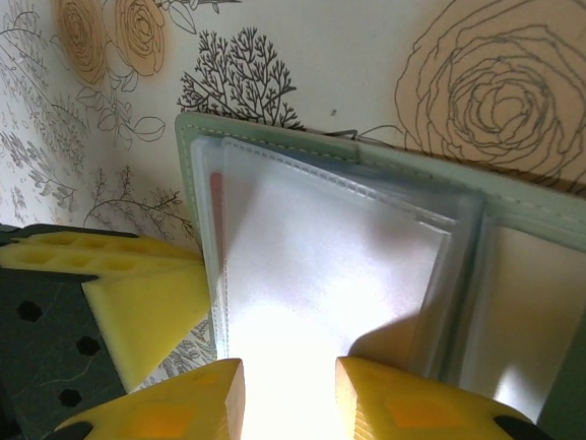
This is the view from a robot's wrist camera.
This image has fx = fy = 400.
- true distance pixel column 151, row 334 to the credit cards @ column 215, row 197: 5cm
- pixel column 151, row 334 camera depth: 12cm
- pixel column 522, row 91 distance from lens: 6cm
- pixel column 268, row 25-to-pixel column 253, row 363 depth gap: 3cm
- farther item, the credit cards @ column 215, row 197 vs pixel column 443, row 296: the credit cards @ column 215, row 197
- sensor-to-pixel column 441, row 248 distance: 7cm
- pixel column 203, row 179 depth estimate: 10cm
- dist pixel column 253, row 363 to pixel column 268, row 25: 9cm
